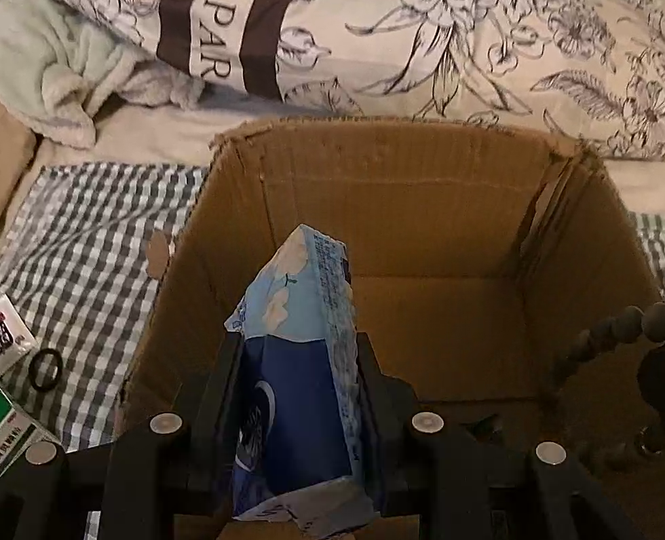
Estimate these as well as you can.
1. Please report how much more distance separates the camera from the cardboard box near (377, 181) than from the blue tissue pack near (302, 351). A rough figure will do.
Roughly 161mm.
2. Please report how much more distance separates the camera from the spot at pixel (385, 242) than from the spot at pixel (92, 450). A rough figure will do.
Roughly 230mm.
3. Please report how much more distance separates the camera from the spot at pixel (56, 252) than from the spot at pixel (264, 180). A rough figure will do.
Roughly 89mm.
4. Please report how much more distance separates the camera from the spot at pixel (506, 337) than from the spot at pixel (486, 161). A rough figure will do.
Roughly 69mm.
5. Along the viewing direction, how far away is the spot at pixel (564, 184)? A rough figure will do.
Roughly 234mm.
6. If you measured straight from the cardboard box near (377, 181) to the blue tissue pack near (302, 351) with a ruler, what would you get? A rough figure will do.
Roughly 180mm.
